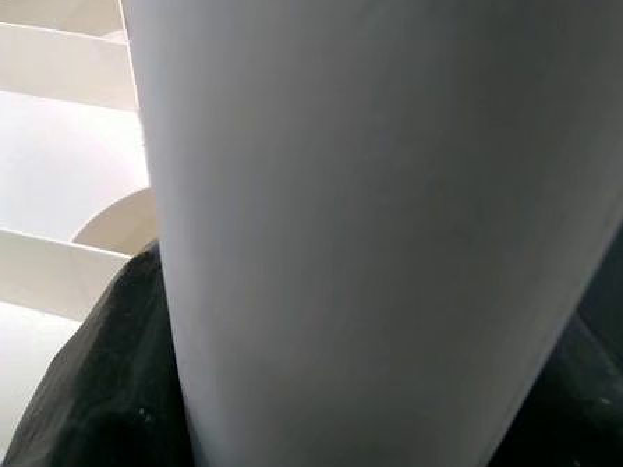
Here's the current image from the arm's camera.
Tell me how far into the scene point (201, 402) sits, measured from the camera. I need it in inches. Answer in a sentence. Point (201, 402) has a depth from the camera of 2.3 inches.
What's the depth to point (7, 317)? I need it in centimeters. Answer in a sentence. Along the camera's viewing axis, point (7, 317) is 14.9 centimeters out.
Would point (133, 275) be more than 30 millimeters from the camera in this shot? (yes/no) Yes.
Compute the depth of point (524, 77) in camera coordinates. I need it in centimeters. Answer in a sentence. From where the picture was taken, point (524, 77) is about 4.4 centimeters away.
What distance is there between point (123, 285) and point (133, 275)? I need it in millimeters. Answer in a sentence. Going straight from point (123, 285) to point (133, 275) covers 2 millimeters.
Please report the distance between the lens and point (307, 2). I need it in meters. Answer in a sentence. The estimated depth of point (307, 2) from the camera is 0.041 meters.
